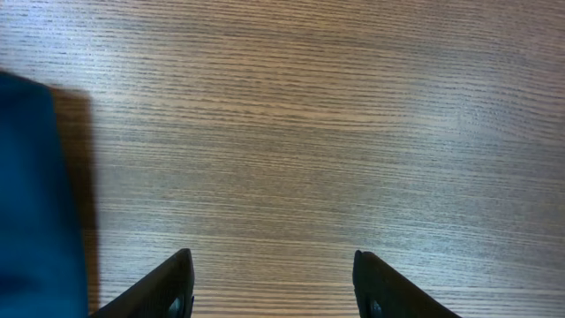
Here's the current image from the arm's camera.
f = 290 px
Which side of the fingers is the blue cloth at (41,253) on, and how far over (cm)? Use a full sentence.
I need to move sideways to line up with the blue cloth, and the move is 15.8 centimeters to the left.
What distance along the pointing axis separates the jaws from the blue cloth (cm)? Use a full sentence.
Looking down the gripper's axis, the fingertips are behind the blue cloth by 7.2 centimeters.
